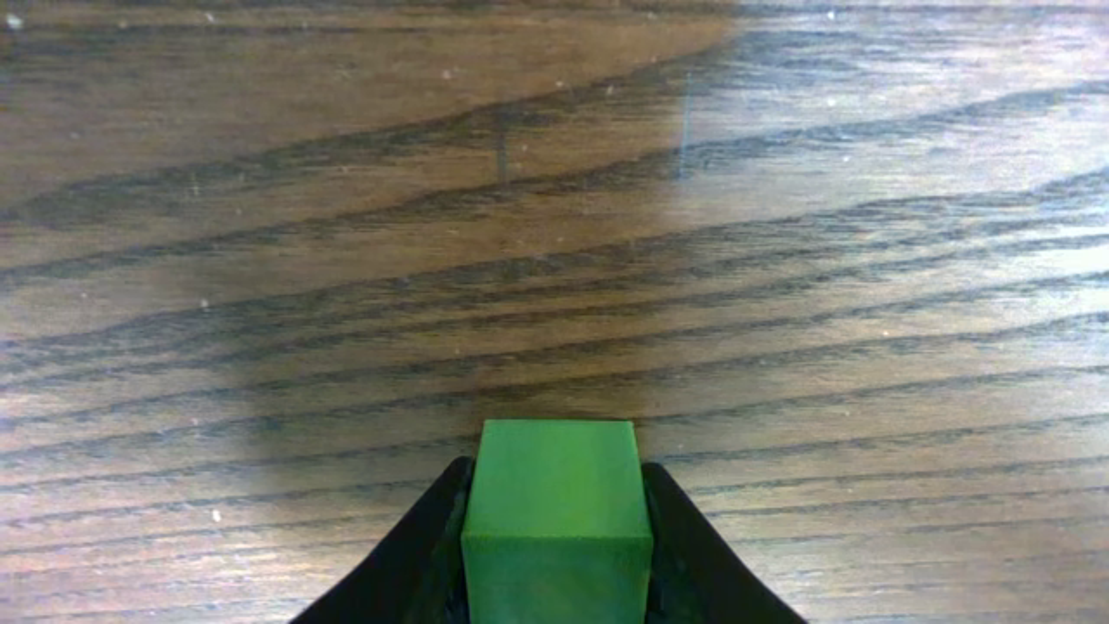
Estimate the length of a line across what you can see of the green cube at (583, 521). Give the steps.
True size ≈ 2.4 cm
Edge pixels: (465, 521), (648, 521)
Apparent size = 648 - 465 = 183 px
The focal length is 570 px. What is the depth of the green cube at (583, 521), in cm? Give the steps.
Distance = focal length * true size / apparent size = 570 * 2.4 / 183 = 7.5 cm
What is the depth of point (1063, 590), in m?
0.117
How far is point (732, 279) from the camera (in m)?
0.088
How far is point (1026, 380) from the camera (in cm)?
9.6
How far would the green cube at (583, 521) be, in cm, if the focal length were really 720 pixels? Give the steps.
Distance = focal length * true size / apparent size = 720 * 2.4 / 183 = 9.4 cm
